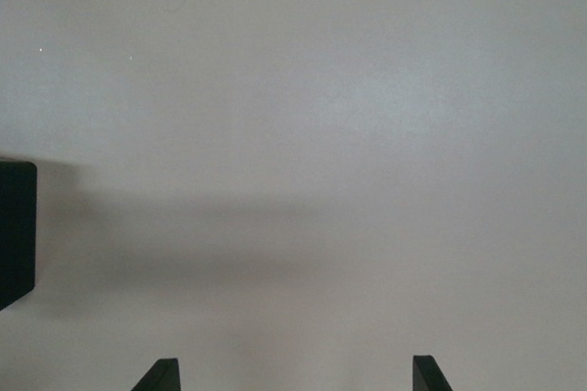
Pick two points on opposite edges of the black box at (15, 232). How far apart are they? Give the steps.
Real size ≈ 21.8 cm
Edge pixels: (15, 161), (15, 300)
Size in the image = 300 − 161 = 139 px
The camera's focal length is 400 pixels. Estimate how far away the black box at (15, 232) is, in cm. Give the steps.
Depth = focal length × real size ÷ size in the image = 400 × 21.8 ÷ 139 = 62.7 cm
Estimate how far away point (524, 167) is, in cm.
62.4
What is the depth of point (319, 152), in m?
0.628
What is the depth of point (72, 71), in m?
0.614
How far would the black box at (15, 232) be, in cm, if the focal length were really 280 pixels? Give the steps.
Depth = focal length × real size ÷ size in the image = 280 × 21.8 ÷ 139 = 43.9 cm
